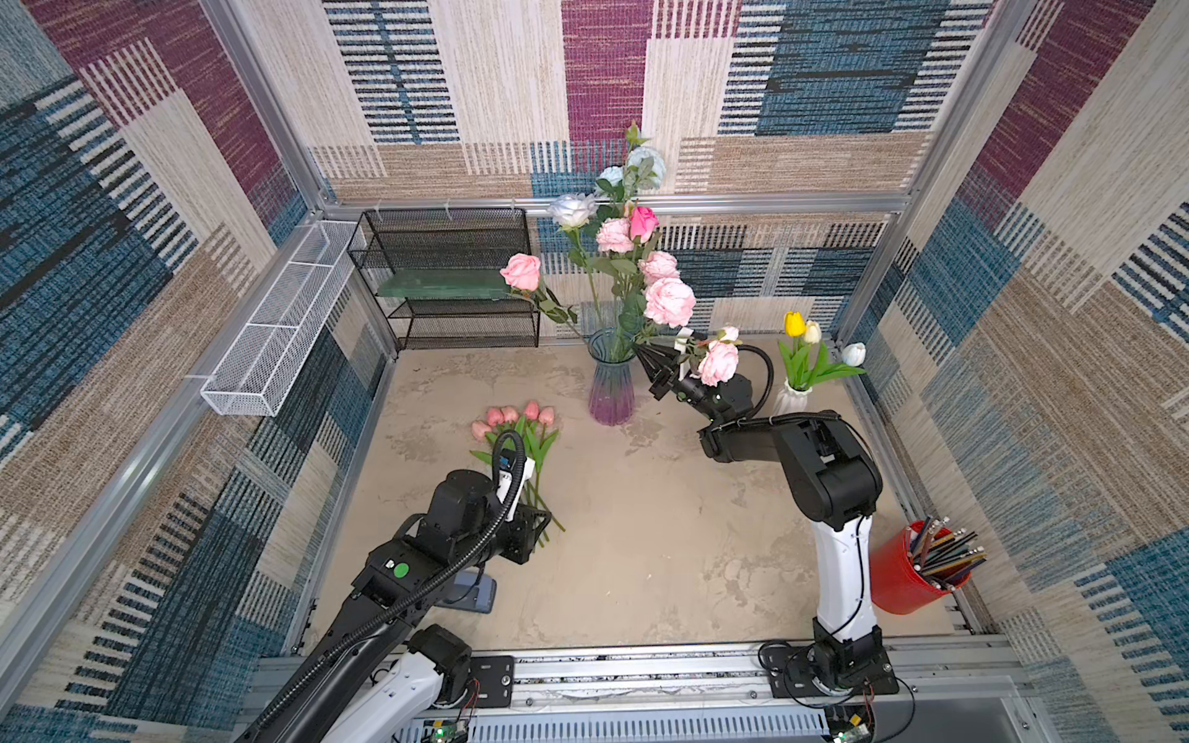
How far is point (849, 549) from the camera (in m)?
0.603
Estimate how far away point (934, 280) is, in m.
0.930
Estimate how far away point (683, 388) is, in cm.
84.0
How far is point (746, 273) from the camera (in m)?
1.137
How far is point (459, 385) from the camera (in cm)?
116.3
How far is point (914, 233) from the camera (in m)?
0.991
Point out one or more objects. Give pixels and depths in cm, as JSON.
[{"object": "black wire shelf rack", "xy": [438, 273], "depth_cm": 108.4}, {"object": "pencils in red cup", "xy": [942, 556], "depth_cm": 75.5}, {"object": "cream white tulip", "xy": [812, 333], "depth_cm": 83.2}, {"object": "white tulip bud", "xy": [854, 353], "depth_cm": 78.4}, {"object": "green mat on shelf", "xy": [402, 283], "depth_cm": 100.3}, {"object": "white wire mesh basket", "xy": [310, 273], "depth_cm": 88.2}]
